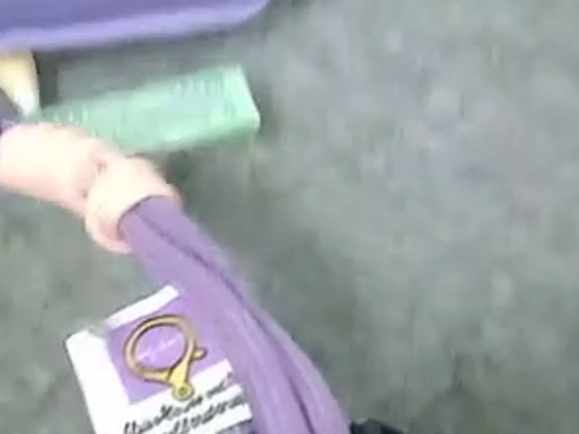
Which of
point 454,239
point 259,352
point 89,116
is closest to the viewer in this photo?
point 259,352

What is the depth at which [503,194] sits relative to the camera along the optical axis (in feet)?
0.811

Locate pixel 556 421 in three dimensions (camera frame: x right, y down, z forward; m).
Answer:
(0.072, 0.055, 0.229)

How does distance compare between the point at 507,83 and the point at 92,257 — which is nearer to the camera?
the point at 92,257

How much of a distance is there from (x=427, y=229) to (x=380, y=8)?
2.64 inches

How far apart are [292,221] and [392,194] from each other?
0.029m

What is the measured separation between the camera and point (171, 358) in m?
0.216

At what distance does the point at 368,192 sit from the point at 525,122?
5.5 cm

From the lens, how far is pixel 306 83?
24.6 centimetres

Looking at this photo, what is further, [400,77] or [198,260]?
[400,77]

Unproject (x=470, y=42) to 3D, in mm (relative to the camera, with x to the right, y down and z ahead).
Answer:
(54, -52, 261)

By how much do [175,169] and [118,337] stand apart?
0.045 m

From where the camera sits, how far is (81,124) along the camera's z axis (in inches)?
8.39

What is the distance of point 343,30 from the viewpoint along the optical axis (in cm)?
25.4

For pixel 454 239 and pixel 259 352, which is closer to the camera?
pixel 259 352

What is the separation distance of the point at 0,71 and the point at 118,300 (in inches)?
2.34

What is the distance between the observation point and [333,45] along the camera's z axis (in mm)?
252

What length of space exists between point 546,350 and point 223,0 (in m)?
0.127

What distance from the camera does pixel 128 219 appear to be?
0.482 feet

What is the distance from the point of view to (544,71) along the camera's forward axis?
263mm

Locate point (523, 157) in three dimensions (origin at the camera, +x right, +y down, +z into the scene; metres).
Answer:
(0.068, -0.018, 0.252)

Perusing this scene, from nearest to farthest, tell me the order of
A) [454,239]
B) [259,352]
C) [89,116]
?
[259,352] → [89,116] → [454,239]

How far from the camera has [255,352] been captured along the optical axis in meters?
0.124
